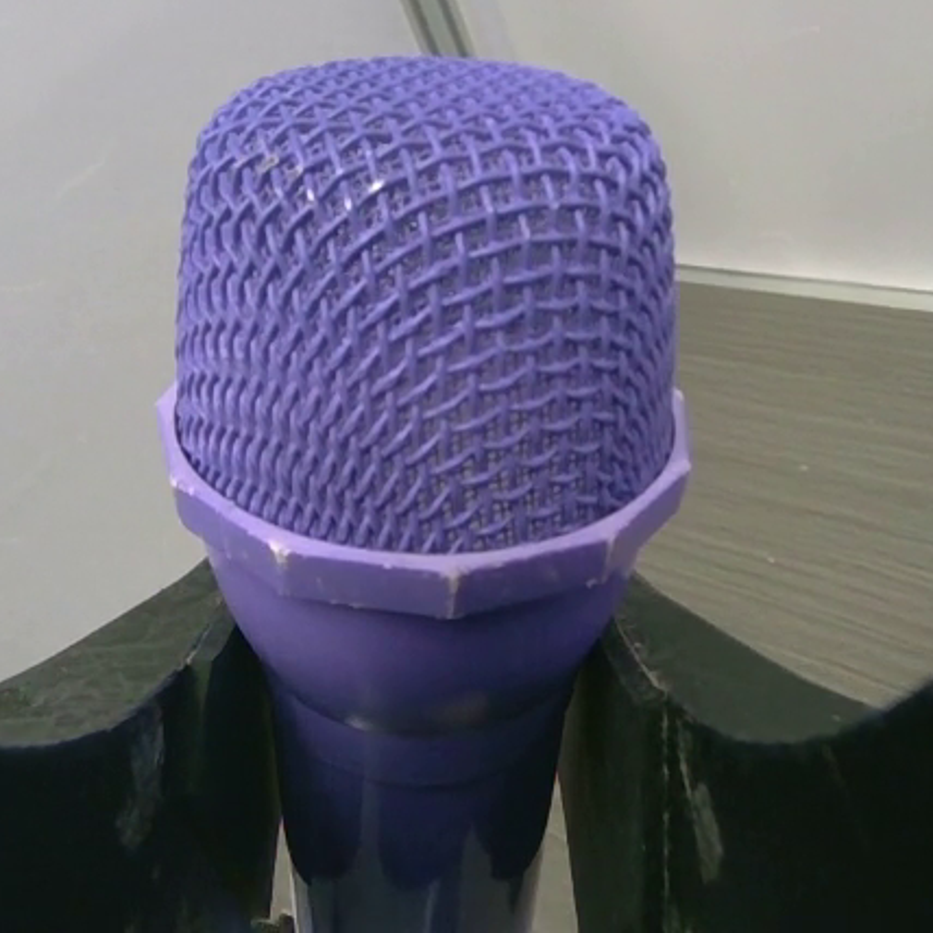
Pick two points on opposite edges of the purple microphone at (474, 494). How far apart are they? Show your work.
Actual size ≈ 4.5 cm
Edge pixels: (177, 494), (681, 494)
Size in pixels = 681 - 177 = 504 px
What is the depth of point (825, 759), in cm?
4.5
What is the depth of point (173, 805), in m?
0.08
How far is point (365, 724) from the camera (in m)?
0.09
